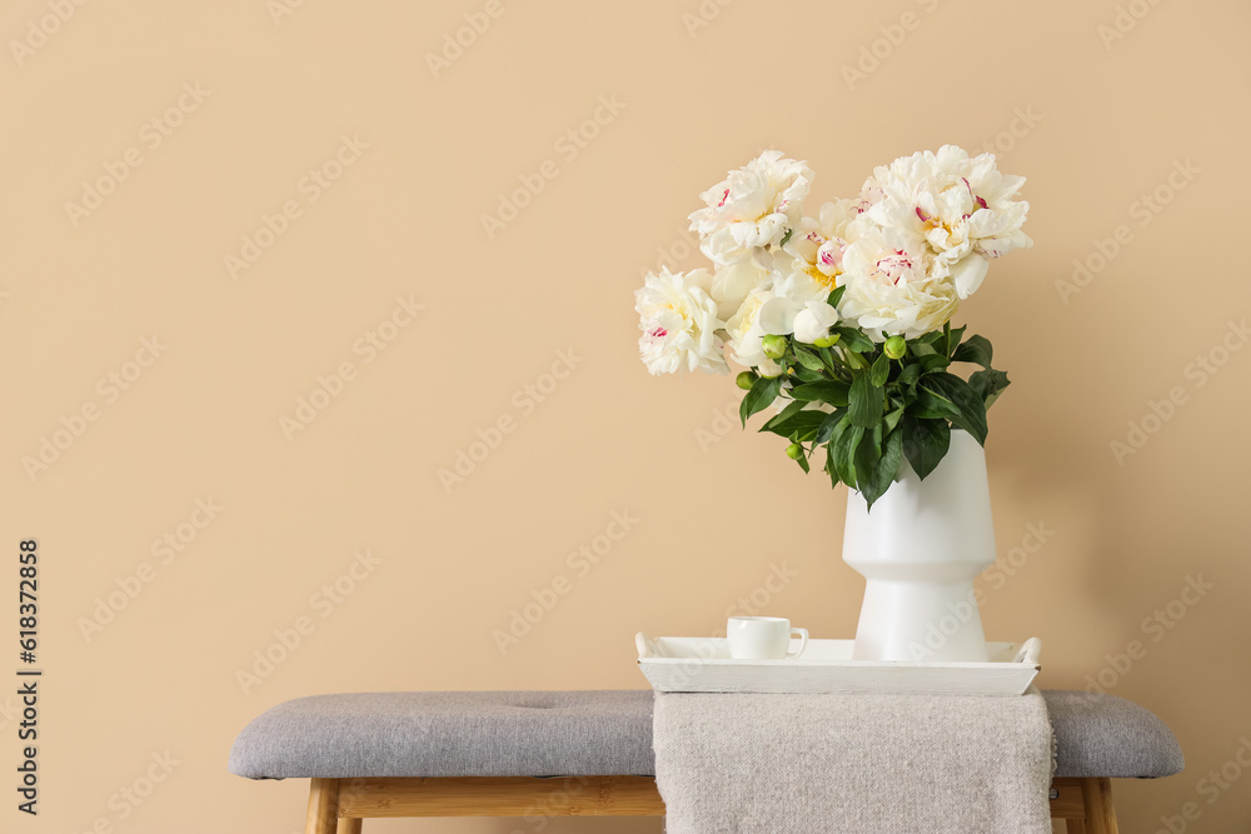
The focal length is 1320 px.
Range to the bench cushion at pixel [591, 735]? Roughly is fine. around 1.3 m
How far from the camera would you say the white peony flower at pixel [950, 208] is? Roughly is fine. around 1.3 m
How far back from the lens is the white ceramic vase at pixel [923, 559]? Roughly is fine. around 1.4 m
